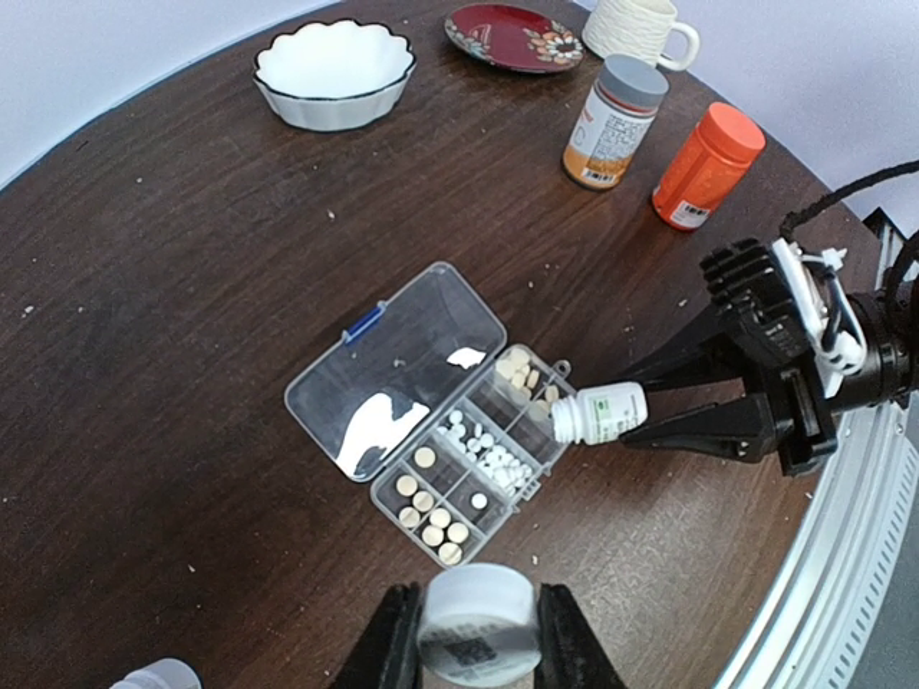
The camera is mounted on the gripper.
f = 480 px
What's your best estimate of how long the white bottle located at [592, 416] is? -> 2 inches.
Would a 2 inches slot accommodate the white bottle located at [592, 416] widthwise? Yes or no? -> Yes.
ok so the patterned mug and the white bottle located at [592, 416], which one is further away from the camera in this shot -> The patterned mug.
